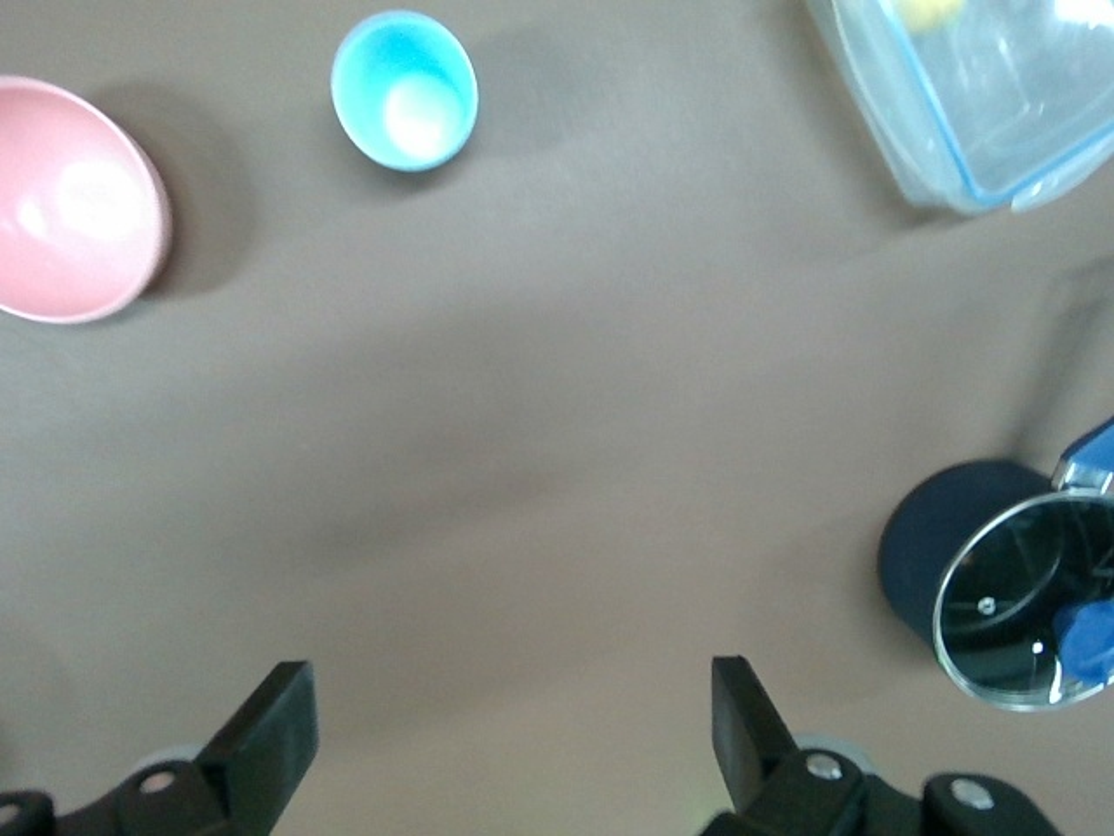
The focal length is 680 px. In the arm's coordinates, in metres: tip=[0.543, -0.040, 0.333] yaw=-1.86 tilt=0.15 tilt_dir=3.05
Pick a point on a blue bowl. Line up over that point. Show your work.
Blue bowl: pixel (404, 77)
Going straight down, the gripper lands at: (526, 384)
Error right in the picture: about -0.073 m
Error up in the picture: about 0.202 m
Picture right, in the arm's axes = (cos(yaw), sin(yaw)) = (cos(-1.86), sin(-1.86)) = (-0.285, -0.958)
Picture up, in the arm's axes = (-sin(yaw), cos(yaw)) = (0.958, -0.285)
Move = error right * picture right + error up * picture up = -0.073 * (-0.285, -0.958) + 0.202 * (0.958, -0.285) = (0.214, 0.012) m
New position = tip + move = (0.543, -0.040) + (0.214, 0.012) = (0.757, -0.028) m
Distance to move = sqrt(0.214^2 + 0.012^2) = 0.214 m
Lined up already (within 0.02 m)? 0.214 >= 0.02, so no
